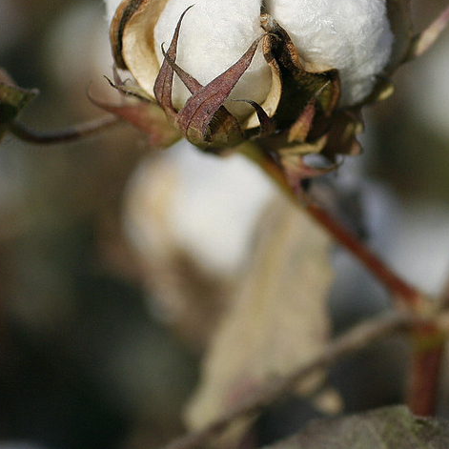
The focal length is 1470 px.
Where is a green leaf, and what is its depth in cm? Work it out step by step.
Position in the image: (270, 317)
Opposite edges: (220, 444), (308, 218)
Apparent size = √((308 - 220)² + (444 - 218)²) = 243 px
Actual size ≈ 6.1 cm
Distance = focal length · actual size / apparent size = 1470 · 6.1 / 243 = 36.9 cm
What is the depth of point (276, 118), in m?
0.290
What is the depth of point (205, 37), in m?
0.280
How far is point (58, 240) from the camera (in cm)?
54.6
